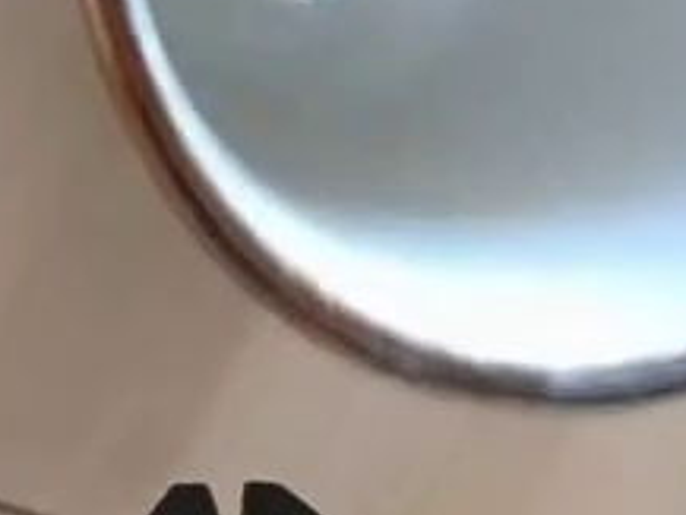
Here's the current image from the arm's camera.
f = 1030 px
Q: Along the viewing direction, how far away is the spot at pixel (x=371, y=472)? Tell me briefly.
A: Depth: 23.2 cm.
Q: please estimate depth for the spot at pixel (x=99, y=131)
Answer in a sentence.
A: The spot at pixel (x=99, y=131) sits about 19.6 cm away.
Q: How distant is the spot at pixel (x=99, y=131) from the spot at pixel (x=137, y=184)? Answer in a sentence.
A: That's roughly 1.3 cm.
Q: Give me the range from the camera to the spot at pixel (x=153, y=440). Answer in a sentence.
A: It's roughly 21.5 cm from the lens.
